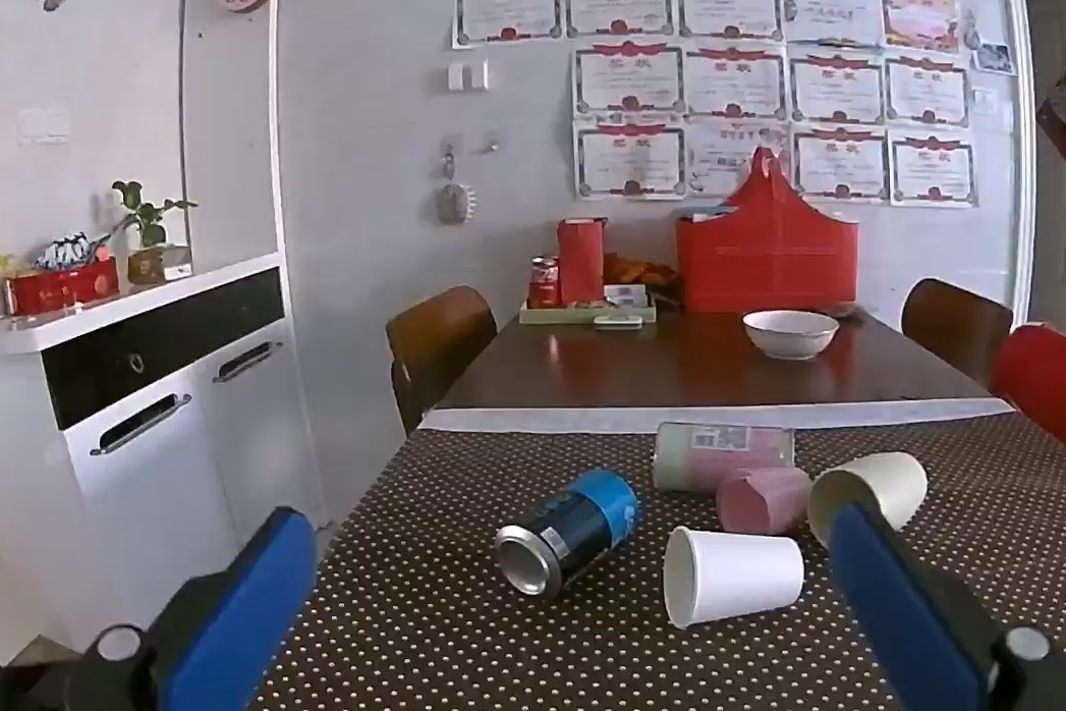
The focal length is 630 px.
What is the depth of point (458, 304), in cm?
129.3
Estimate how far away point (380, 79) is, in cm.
150.8
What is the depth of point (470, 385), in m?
0.95
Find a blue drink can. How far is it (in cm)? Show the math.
Pixel: (570, 543)
Edges: (545, 498), (590, 565)
Size in the image = √((590 - 545)² + (565 - 498)²) = 81 px
Physical size ≈ 6.1 cm
Depth = focal length · physical size / size in the image = 630 · 6.1 / 81 = 47.4 cm
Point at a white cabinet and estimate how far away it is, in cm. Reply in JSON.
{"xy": [158, 385], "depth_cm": 110.0}
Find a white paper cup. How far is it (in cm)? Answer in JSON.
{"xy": [733, 576], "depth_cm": 38.9}
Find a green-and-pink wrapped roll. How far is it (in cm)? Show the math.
Pixel: (723, 453)
Edges: (653, 456), (793, 462)
Size in the image = √((793 - 653)² + (462 - 456)²) = 140 px
Physical size ≈ 13.3 cm
Depth = focal length · physical size / size in the image = 630 · 13.3 / 140 = 59.9 cm
